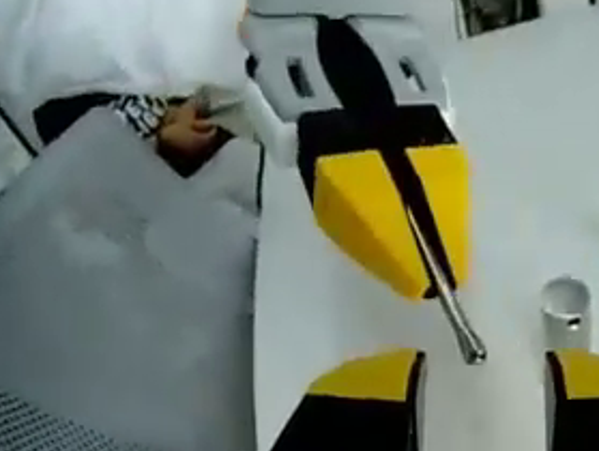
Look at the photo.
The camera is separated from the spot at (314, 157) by 138 mm.
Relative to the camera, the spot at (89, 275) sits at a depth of 264 mm.
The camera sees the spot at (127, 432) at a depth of 230 mm.
